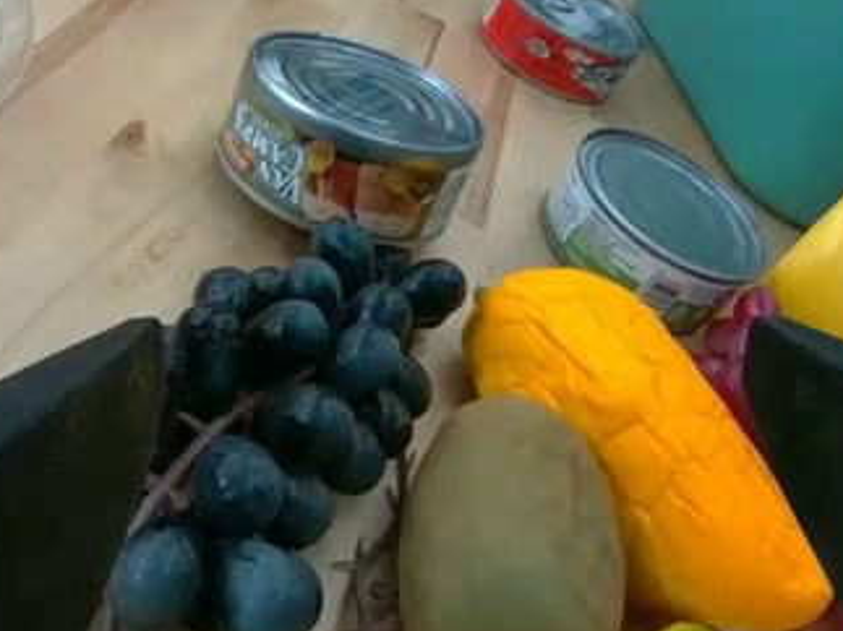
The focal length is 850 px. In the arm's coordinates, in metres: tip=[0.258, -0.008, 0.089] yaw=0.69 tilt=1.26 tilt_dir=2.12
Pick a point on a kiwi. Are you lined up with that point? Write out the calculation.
Kiwi: pixel (515, 530)
Where the gripper would land if lowered straight down: (282, 587)
Error right in the picture ≈ 0.047 m
Error up in the picture ≈ 0.019 m
Picture right, in the arm's axes = (cos(yaw), sin(yaw)) = (cos(0.69), sin(0.69)) = (0.771, 0.637)
Picture up, in the arm's axes = (-sin(yaw), cos(yaw)) = (-0.637, 0.771)
Move = error right × picture right + error up × picture up = 0.047 × (0.771, 0.637) + 0.019 × (-0.637, 0.771) = (0.024, 0.045) m
Goal = tip + move = (0.258, -0.008) + (0.024, 0.045) = (0.282, 0.037) m
Distance to move = √(0.024² + 0.045²) = 0.051 m
Lined up (within 0.02 m)? 0.051 ≥ 0.02, so no
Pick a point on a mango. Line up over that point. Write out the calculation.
Mango: pixel (640, 428)
Where the gripper would land if lowered straight down: (282, 587)
Error right in the picture ≈ 0.086 m
Error up in the picture ≈ 0.054 m
Picture right, in the arm's axes = (cos(yaw), sin(yaw)) = (cos(0.69), sin(0.69)) = (0.771, 0.637)
Picture up, in the arm's axes = (-sin(yaw), cos(yaw)) = (-0.637, 0.771)
Move = error right × picture right + error up × picture up = 0.086 × (0.771, 0.637) + 0.054 × (-0.637, 0.771) = (0.032, 0.096) m
Goal = tip + move = (0.258, -0.008) + (0.032, 0.096) = (0.290, 0.088) m
Distance to move = √(0.032² + 0.096²) = 0.101 m
Lined up already (within 0.02 m)? 0.101 ≥ 0.02, so no
